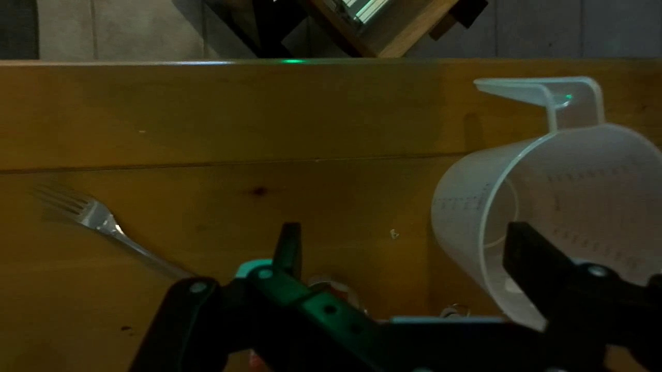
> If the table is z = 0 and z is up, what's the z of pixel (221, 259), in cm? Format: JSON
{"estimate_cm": 0.0}
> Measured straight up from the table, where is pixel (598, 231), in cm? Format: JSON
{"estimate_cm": 5.9}
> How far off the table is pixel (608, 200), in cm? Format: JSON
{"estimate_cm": 7.2}
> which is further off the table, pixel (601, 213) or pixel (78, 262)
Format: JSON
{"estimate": "pixel (601, 213)"}
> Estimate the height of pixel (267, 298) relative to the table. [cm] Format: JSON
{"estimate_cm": 22.2}
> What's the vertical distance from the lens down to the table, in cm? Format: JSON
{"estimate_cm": 32.6}
